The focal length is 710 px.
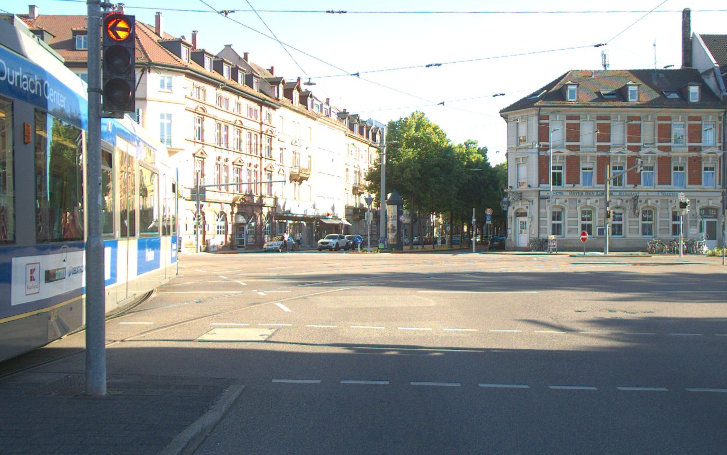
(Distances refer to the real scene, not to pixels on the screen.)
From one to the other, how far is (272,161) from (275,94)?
6993 millimetres

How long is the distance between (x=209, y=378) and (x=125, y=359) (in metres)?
1.38

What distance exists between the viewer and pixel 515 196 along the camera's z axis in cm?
5895

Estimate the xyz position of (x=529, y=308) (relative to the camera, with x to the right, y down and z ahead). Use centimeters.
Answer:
(315, 147, 1344)

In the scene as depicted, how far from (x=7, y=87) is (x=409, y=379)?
4539 mm

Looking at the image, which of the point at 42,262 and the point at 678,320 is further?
the point at 678,320

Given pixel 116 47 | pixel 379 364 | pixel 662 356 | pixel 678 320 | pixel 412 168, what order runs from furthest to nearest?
pixel 412 168 > pixel 678 320 > pixel 662 356 > pixel 379 364 > pixel 116 47

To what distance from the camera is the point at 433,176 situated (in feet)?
227

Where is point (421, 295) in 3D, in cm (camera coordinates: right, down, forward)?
(129, 144, 1580)

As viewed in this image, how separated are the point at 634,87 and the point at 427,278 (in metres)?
43.9

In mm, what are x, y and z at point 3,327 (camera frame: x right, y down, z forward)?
(-3138, 835, 6325)

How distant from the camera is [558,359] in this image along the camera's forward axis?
831 cm

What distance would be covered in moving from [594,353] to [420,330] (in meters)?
2.59

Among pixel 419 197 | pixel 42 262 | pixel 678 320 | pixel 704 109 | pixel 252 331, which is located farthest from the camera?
pixel 419 197

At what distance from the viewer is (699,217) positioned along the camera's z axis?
5690 cm

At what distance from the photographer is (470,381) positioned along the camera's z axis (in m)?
7.16

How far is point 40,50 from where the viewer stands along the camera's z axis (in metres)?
7.89

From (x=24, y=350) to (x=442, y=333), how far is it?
574cm

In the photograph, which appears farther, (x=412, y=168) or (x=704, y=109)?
(x=412, y=168)

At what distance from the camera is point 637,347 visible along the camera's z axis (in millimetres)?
9354

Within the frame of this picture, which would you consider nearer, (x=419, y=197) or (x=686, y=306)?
(x=686, y=306)

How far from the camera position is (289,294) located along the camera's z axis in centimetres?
1552

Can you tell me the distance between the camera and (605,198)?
5234 cm
